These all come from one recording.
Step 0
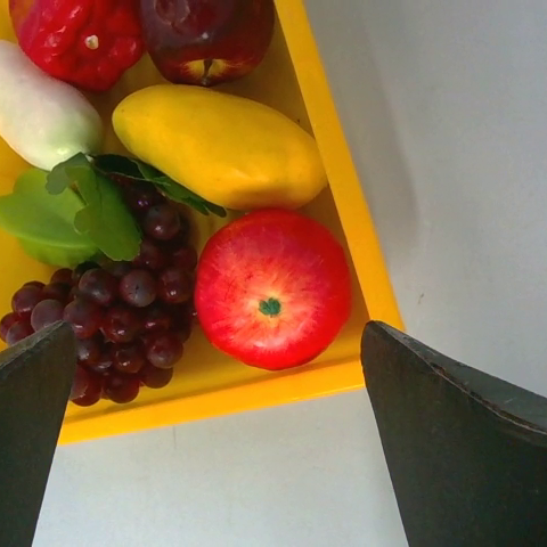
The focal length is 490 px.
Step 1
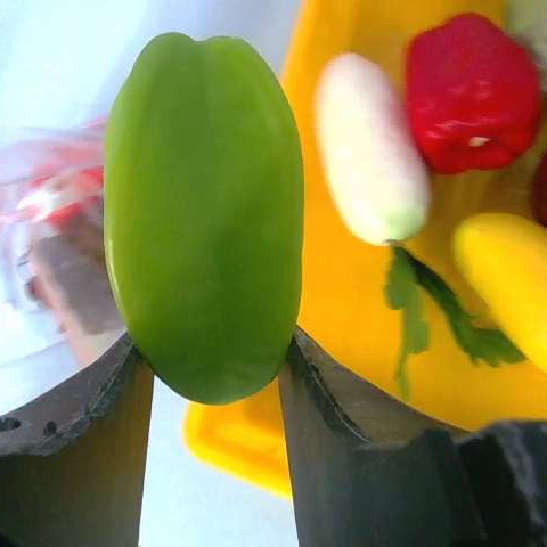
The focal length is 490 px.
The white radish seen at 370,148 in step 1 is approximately 56 mm in width.
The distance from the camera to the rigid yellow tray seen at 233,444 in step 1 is 304 mm.
